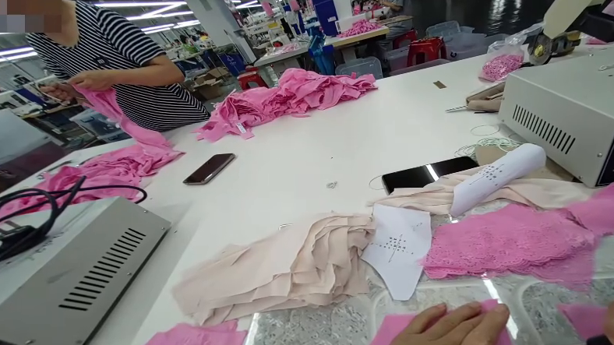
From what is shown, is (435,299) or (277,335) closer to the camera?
(435,299)

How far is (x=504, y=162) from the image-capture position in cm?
30.2

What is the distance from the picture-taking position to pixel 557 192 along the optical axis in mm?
283

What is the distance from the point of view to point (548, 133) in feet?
1.173

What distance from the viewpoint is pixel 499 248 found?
23.6 centimetres

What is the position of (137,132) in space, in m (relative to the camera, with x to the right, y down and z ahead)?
(-0.605, -0.176, 1.102)

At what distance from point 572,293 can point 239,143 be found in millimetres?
916

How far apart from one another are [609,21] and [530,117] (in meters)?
0.356

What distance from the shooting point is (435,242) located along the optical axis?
0.275 m

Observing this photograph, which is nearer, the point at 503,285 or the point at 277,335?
the point at 503,285

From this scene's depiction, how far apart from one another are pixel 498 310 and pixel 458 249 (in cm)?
10.0

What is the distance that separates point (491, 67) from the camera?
0.704 meters

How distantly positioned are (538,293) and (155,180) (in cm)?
95.7

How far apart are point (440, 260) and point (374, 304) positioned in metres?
0.103

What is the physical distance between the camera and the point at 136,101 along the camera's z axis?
136.4 cm

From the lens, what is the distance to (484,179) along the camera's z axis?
302mm

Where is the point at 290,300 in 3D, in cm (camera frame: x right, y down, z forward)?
(-1.9, 19.3, 25.4)

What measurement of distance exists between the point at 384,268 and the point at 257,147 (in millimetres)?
640

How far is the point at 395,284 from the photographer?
247 mm

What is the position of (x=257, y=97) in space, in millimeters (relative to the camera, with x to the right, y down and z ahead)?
(-153, -332, 980)
